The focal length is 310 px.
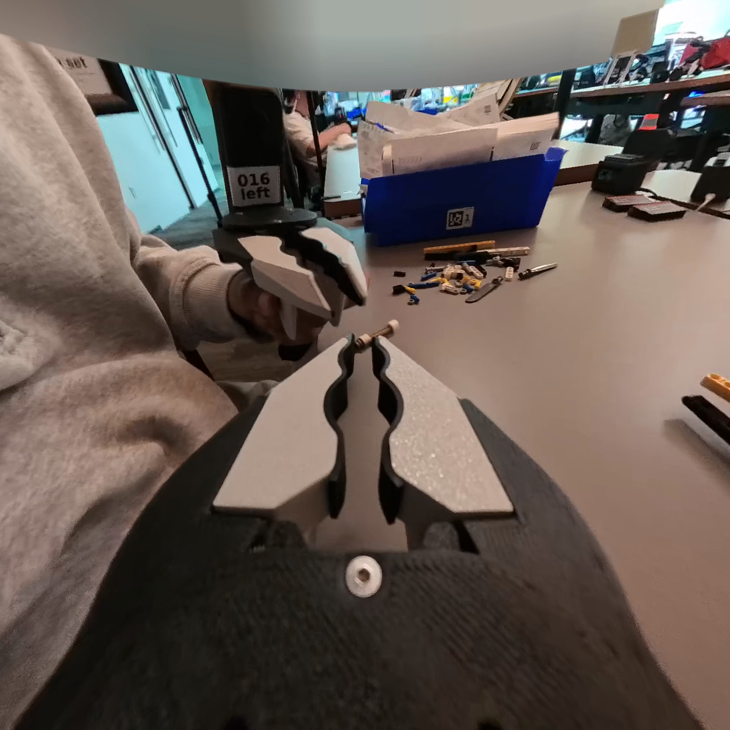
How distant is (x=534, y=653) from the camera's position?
42 millimetres

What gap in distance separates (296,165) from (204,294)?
2076 mm

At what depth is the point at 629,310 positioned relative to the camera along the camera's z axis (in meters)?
0.301

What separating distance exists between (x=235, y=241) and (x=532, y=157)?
0.437 metres

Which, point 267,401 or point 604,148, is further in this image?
point 604,148

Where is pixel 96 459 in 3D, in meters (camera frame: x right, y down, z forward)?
(-0.132, 0.047, 0.151)

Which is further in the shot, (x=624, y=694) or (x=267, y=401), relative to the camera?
(x=267, y=401)

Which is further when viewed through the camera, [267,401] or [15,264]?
[15,264]

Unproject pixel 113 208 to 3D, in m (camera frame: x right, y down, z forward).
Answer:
(-0.203, -0.126, 0.247)

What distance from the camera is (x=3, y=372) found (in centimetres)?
13.8

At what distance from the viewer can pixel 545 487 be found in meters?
0.068

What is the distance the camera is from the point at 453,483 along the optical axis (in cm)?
6.9

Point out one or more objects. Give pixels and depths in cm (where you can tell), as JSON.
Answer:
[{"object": "blue bin", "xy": [454, 197], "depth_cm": 45.9}, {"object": "short dark axle", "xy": [373, 335]}, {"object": "grey table", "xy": [553, 375], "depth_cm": 24.6}]

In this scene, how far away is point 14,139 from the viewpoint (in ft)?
0.569

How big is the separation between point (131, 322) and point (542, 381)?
0.323 meters

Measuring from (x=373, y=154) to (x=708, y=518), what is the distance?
582mm

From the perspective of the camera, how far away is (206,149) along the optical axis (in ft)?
15.593

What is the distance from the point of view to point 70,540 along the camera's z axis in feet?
0.437
